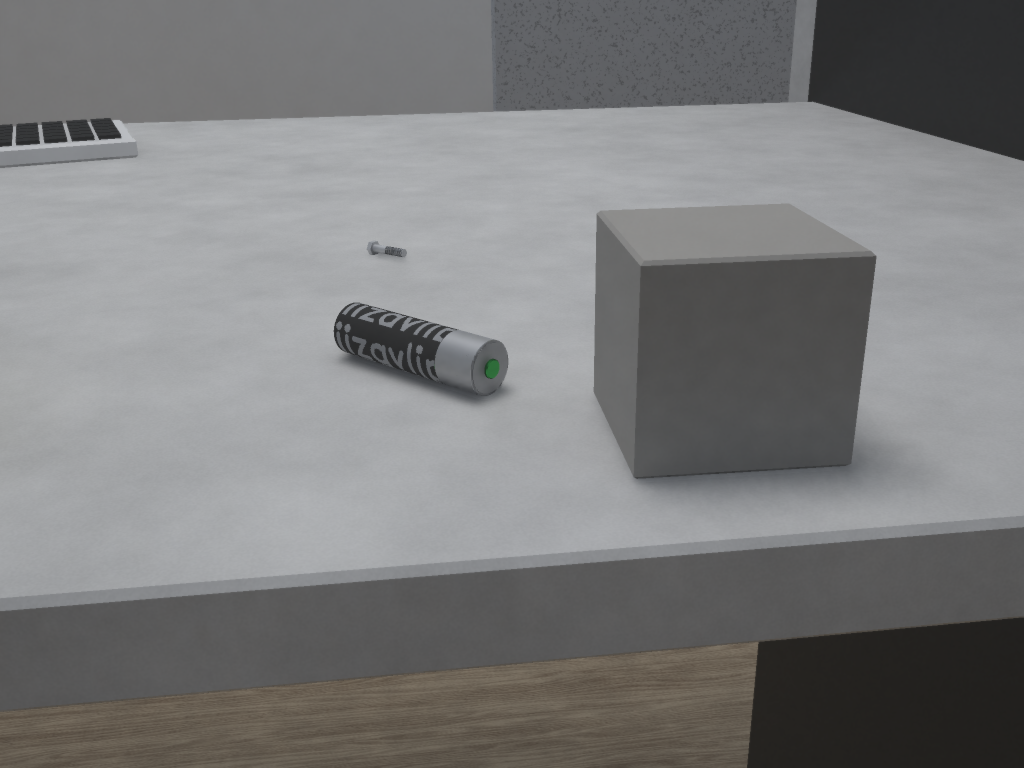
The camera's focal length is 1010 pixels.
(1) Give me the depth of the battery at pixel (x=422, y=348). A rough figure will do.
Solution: 32 centimetres
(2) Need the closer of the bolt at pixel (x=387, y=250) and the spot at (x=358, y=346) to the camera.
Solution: the spot at (x=358, y=346)
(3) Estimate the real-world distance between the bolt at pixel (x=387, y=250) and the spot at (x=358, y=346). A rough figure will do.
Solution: 15 centimetres
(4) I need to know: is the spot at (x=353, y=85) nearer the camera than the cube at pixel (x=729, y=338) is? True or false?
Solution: false
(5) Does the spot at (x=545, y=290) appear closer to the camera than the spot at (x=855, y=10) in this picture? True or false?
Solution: true
